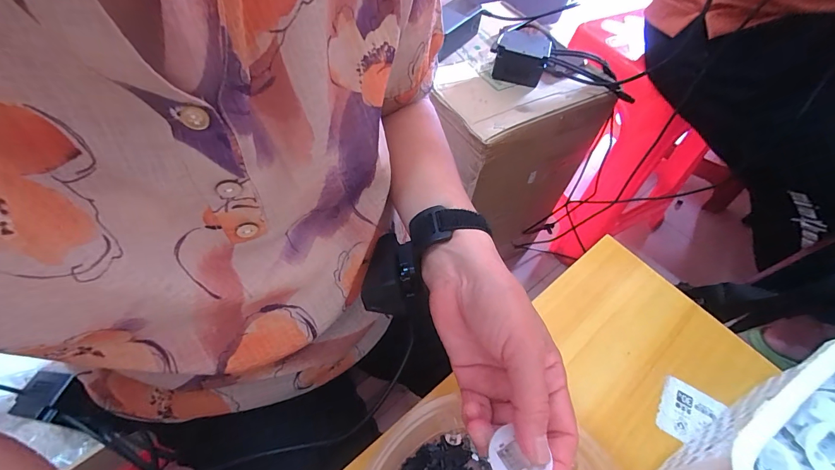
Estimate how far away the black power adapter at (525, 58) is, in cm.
58.1
